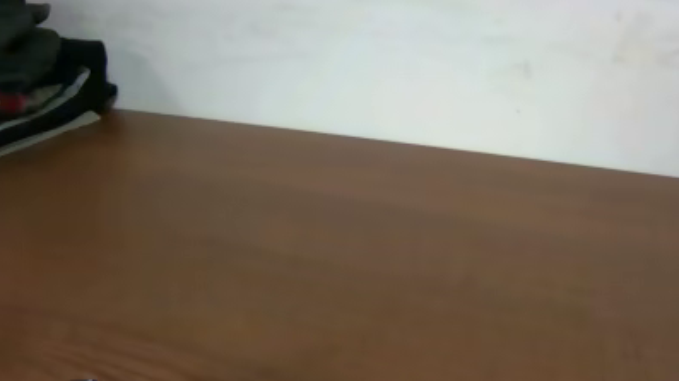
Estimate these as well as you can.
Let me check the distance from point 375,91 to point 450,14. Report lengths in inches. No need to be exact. 5 in
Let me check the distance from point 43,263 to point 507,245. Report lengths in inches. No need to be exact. 15 in
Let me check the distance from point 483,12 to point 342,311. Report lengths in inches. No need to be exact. 14 in
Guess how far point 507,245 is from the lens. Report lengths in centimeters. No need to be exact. 46 cm
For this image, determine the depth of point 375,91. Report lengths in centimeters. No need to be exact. 65 cm
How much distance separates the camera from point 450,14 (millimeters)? 581 mm
